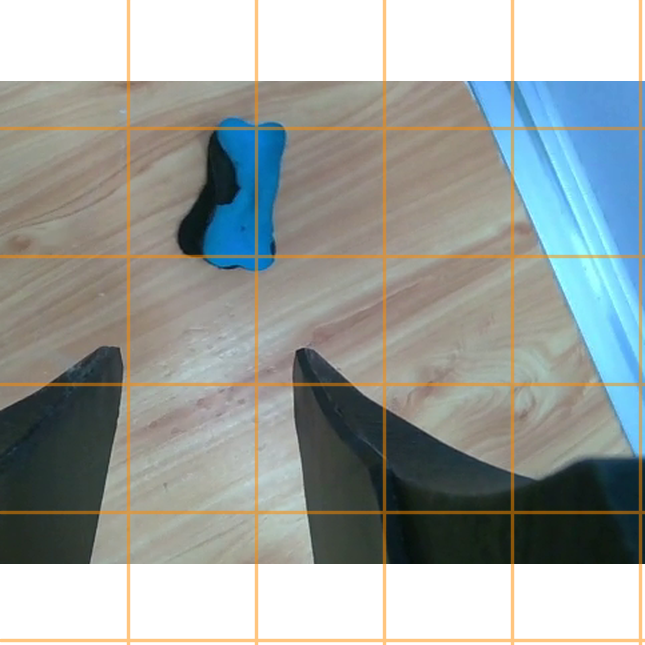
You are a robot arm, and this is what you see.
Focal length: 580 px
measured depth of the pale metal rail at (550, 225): 373 millimeters
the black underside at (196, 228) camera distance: 279 millimeters
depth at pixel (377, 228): 321 millimeters
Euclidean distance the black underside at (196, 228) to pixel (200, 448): 113 millimeters
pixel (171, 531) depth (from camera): 290 millimeters
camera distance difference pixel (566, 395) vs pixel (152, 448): 87 millimeters
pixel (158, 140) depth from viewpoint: 276 millimeters
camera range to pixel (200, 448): 293 millimeters
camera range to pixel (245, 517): 303 millimeters
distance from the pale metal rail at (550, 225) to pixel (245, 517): 251 millimeters
